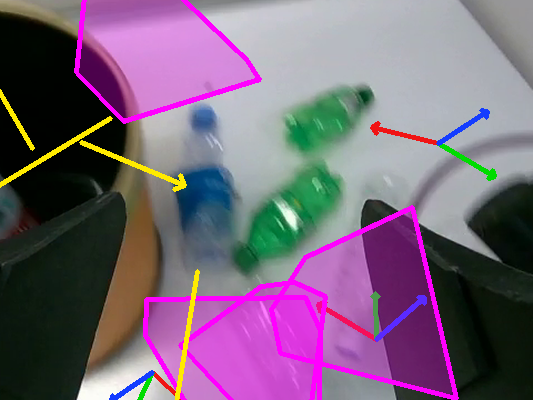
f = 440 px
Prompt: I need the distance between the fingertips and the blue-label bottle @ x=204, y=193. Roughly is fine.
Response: roughly 13in

